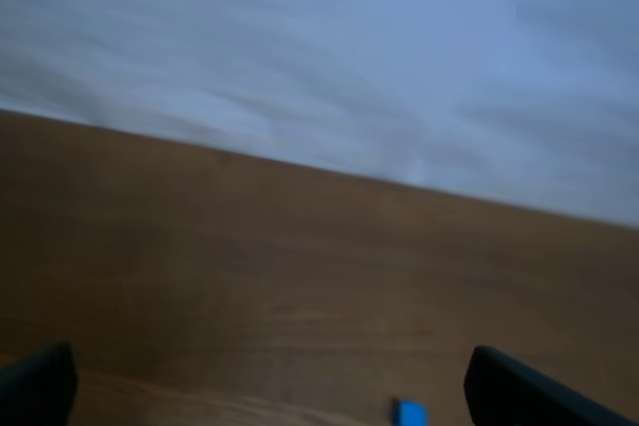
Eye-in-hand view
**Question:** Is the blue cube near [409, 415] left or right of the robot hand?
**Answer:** Right, no doubt.

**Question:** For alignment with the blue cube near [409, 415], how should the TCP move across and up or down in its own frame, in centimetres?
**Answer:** You'd move 14.3cm right and 31.8cm down.

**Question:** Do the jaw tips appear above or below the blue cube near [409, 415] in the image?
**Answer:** In the image, the jaw tips are above the blue cube near [409, 415].

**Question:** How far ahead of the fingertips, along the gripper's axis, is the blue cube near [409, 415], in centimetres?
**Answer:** 24.1cm along the approach axis.

